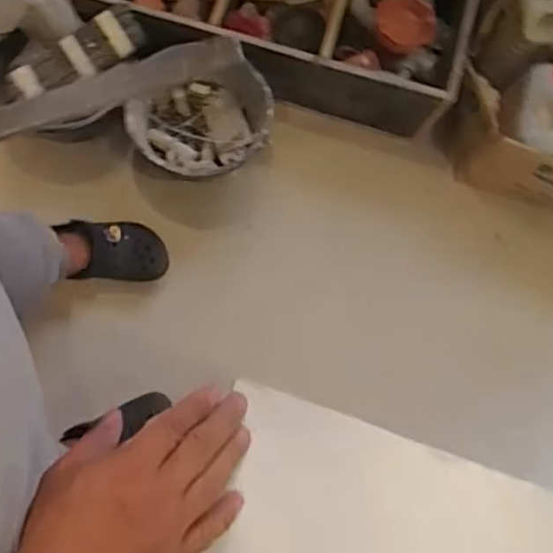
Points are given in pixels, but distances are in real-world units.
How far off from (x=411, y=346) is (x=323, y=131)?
1.437 feet

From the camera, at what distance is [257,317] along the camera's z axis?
1306 millimetres

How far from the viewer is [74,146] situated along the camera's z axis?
1.280 metres

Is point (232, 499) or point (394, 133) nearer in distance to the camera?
point (232, 499)

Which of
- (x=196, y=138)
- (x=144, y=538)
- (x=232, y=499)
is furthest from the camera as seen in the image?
(x=196, y=138)

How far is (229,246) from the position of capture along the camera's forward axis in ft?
4.403

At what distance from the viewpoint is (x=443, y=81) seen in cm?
122.8

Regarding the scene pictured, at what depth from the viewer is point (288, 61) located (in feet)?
3.963

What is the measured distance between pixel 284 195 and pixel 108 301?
1.325 feet

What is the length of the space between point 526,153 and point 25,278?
0.895 meters

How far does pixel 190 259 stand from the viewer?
1.326 m

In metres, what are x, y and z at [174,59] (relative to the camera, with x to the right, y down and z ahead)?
(-0.189, -0.407, 1.194)

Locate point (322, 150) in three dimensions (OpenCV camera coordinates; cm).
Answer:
(9.3, -26.0, 136.1)

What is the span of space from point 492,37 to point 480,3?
6.7cm

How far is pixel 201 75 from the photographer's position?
4.149ft

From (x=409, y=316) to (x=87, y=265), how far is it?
1.926 ft

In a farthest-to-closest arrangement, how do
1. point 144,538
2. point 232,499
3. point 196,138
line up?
point 196,138
point 232,499
point 144,538

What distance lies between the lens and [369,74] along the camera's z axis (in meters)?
1.180

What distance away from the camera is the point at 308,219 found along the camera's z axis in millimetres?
1352

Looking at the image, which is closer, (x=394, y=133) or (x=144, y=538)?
(x=144, y=538)

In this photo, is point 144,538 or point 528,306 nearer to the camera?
point 144,538

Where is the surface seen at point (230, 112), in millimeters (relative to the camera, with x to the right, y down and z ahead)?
(-90, -322, 1279)

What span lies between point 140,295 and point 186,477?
88.4 centimetres
